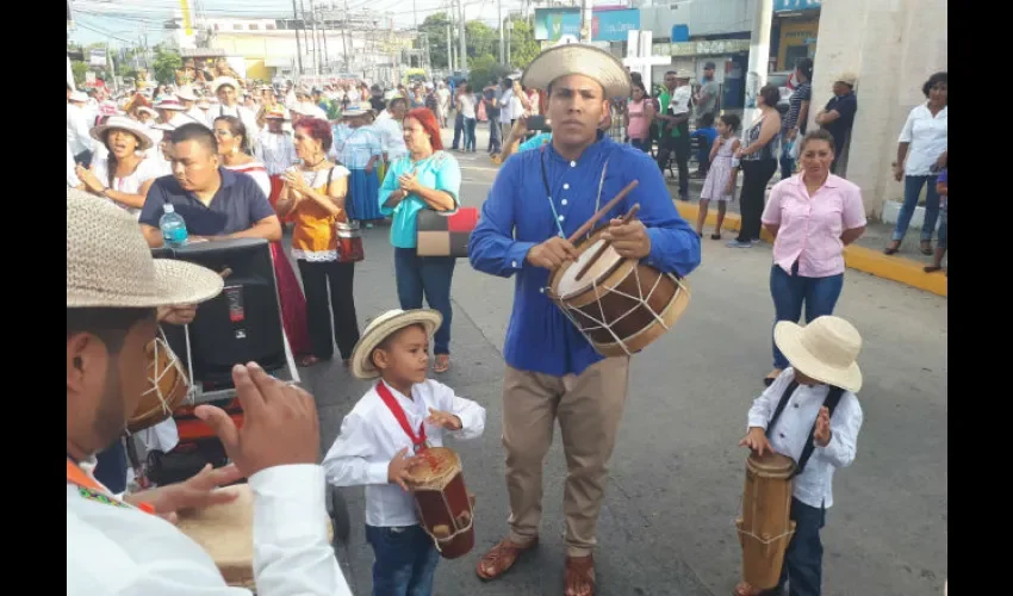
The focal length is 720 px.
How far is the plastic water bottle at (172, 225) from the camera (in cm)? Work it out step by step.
Edges: (167, 203), (178, 246)
Real span ≈ 24.2 cm
Apparent span = sqrt((178 - 167)^2 + (246 - 203)^2) = 44 px
Depth = focal length * real span / apparent span = 720 * 24.2 / 44 = 396.0 cm
